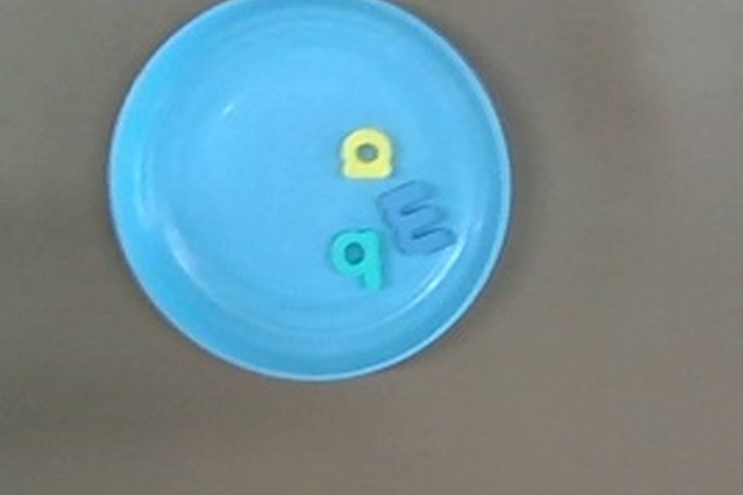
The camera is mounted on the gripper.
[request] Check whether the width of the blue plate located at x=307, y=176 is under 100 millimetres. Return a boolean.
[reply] False
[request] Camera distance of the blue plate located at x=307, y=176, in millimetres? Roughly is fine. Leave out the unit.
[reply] 553
